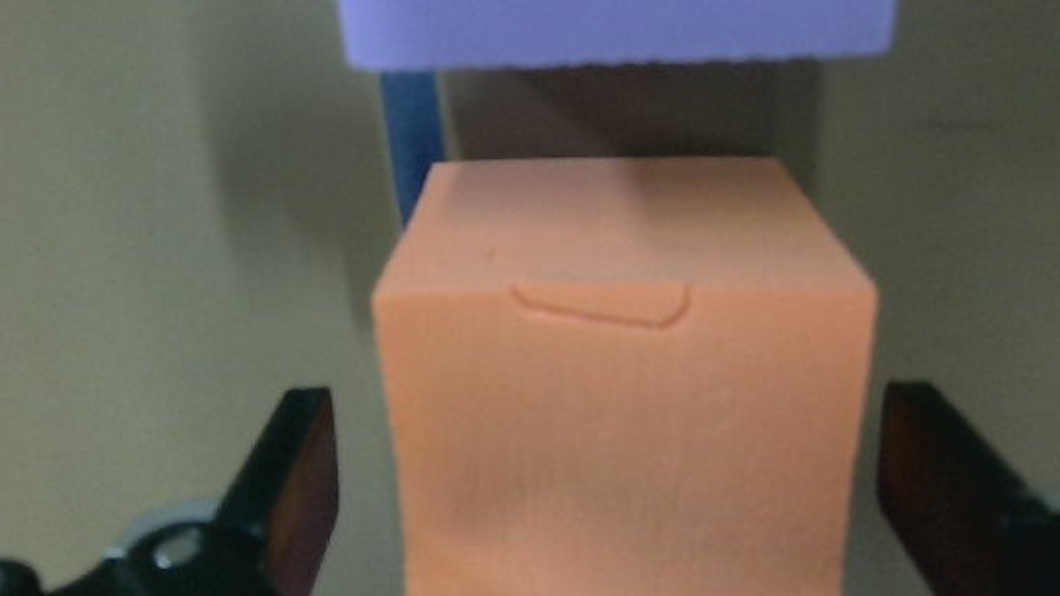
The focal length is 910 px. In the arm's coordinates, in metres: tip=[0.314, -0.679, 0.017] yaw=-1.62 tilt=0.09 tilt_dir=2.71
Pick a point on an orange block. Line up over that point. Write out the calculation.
Orange block: at (622, 400)
Where the gripper would land: (607, 403)
Gap right in the image ≈ 0.001 m
Gap up in the image ≈ 0.025 m
Image right, in the arm's axes = (cos(yaw), sin(yaw)) = (cos(-1.62), sin(-1.62)) = (-0.049, -0.999)
Image up, in the arm's axes = (-sin(yaw), cos(yaw)) = (0.999, -0.049)
Move = gap right × image right + gap up × image up = 0.001 × (-0.049, -0.999) + 0.025 × (0.999, -0.049) = (0.025, -0.002) m
New position = tip + move = (0.314, -0.679) + (0.025, -0.002) = (0.339, -0.681) m
Distance to move = √(0.025² + (-0.002)²) = 0.025 m
Lined up before the move (within 0.02 m)? 0.025 ≥ 0.02, so no
